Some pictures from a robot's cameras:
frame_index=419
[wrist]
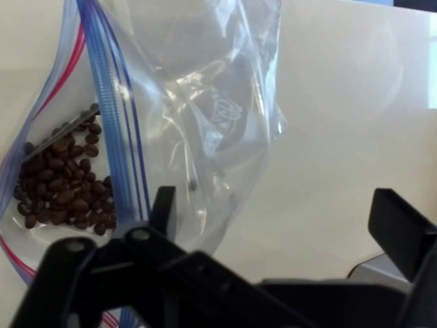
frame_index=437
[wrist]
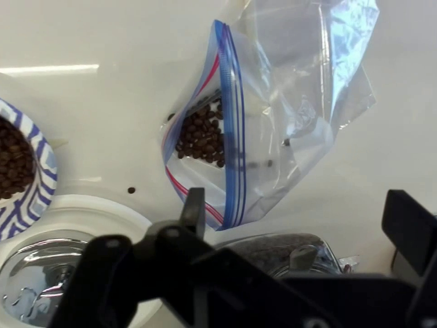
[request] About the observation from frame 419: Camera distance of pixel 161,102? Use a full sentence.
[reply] The range from the camera to pixel 161,102 is 7.6 inches.
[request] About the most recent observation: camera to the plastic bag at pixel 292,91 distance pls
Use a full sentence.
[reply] The photo places the plastic bag at pixel 292,91 at a depth of 11.8 inches.
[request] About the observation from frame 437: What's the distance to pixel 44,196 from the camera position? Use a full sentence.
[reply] The range from the camera to pixel 44,196 is 12.6 inches.
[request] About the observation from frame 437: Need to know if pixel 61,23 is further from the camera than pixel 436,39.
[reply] no
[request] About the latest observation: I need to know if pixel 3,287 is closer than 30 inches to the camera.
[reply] yes
